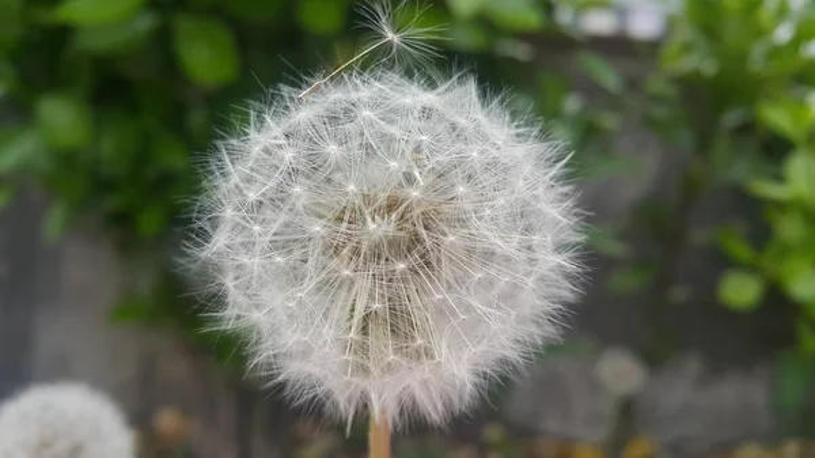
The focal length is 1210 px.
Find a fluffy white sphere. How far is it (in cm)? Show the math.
Position in the image: (391, 242)
Opposite edges: (198, 218), (576, 264)
Size in pixels = sqrt((576 - 198)**2 + (264 - 218)**2) = 381 px
True size ~ 4.5 cm
Distance from the camera = focal length * true size / size in pixels = 1210 * 4.5 / 381 = 14.3 cm
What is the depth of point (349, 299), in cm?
13.9
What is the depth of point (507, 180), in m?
0.146
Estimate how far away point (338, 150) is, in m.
0.141
